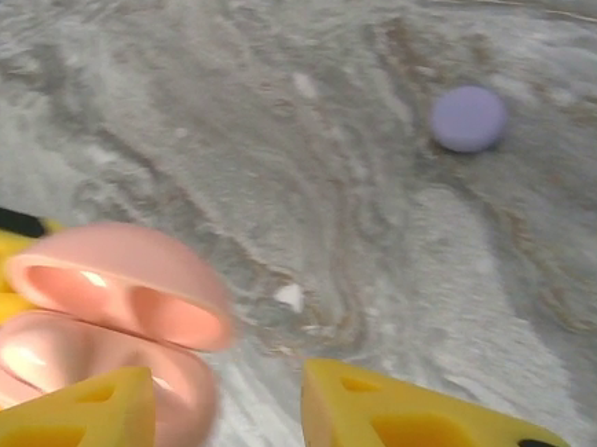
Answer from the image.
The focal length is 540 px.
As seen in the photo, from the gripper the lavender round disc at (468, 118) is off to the right.
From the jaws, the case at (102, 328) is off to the left as seen in the photo.
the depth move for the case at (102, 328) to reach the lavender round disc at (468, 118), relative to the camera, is farther
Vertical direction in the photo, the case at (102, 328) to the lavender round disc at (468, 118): up.
